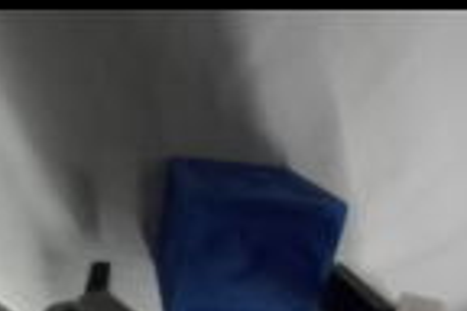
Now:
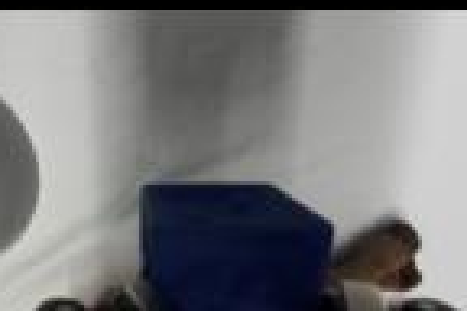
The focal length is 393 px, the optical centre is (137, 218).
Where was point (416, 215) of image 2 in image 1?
out of view
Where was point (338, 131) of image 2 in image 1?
out of view
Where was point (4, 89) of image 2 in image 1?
out of view
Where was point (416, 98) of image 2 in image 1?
out of view
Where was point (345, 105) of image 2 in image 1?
out of view
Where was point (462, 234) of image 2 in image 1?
out of view
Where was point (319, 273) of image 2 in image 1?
on the gripper
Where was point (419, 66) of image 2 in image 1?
out of view
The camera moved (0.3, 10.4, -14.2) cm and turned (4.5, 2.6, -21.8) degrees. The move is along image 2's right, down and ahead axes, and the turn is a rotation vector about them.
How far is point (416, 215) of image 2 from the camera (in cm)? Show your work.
Same point in image 1: out of view, so can't triangulate
Depth ≈ 34.2 cm
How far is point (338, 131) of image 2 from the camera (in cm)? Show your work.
Same point in image 1: out of view, so can't triangulate
Depth ≈ 32.6 cm
